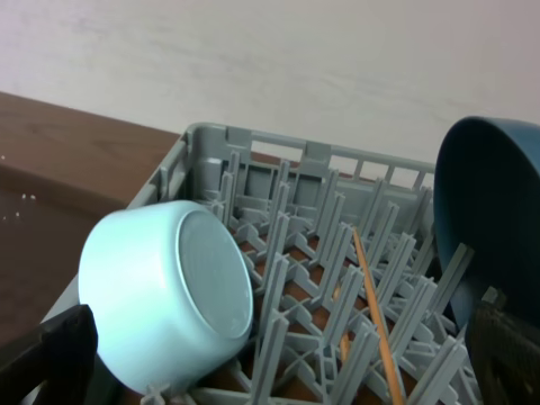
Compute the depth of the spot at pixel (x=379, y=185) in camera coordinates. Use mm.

443 millimeters

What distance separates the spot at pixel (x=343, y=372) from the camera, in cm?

22.8 centimeters

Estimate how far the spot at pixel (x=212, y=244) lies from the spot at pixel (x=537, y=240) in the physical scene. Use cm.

23.5 centimeters

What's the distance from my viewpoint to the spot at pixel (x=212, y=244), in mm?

232 millimeters

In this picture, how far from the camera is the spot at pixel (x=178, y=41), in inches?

22.5 inches

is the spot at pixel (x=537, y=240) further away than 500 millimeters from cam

no

